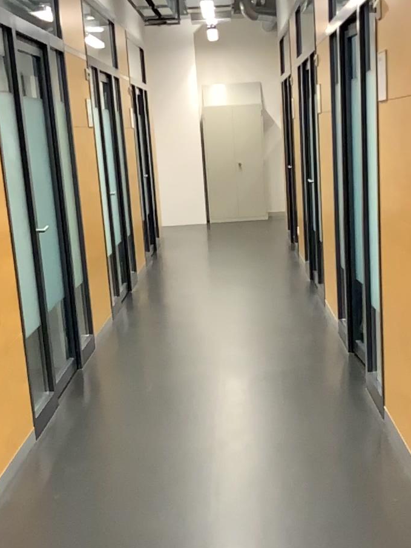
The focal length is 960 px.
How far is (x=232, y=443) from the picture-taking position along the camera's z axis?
4618mm

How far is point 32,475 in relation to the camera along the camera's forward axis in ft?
14.1

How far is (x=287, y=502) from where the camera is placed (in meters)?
3.85

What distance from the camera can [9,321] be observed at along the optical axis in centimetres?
442

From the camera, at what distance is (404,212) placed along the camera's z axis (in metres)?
3.96
